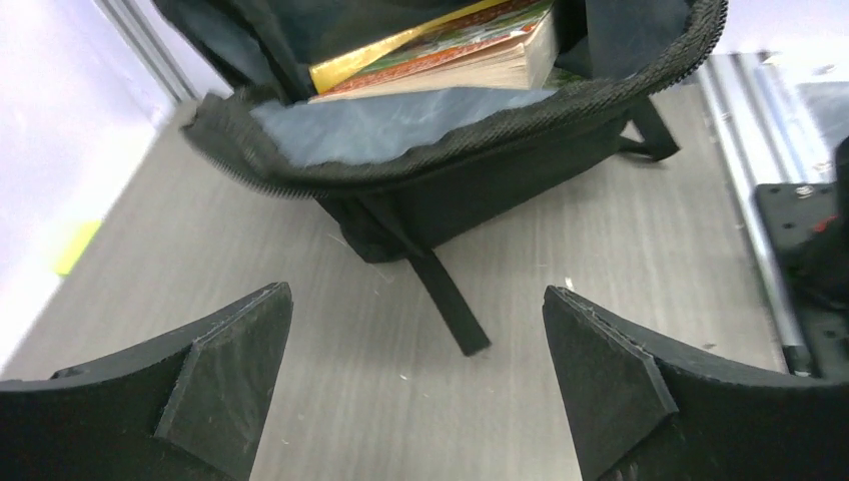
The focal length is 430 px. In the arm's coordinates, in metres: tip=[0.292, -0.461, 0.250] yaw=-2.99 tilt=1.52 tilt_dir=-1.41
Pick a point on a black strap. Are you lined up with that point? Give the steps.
Black strap: at (659, 147)
Going straight down, the gripper lands at: (469, 442)
Error right in the image ≈ 0.217 m
Error up in the image ≈ 0.271 m
Image right, in the arm's axes = (cos(yaw), sin(yaw)) = (cos(-2.99), sin(-2.99)) = (-0.989, -0.151)
Image up, in the arm's axes = (-sin(yaw), cos(yaw)) = (0.151, -0.989)
Move = error right × image right + error up × image up = 0.217 × (-0.989, -0.151) + 0.271 × (0.151, -0.989) = (-0.174, -0.301) m
Goal = tip + move = (0.292, -0.461) + (-0.174, -0.301) = (0.118, -0.762) m
Distance to move = √((-0.174)² + (-0.301)²) = 0.348 m
Lined up (within 0.02 m)? 0.348 ≥ 0.02, so no
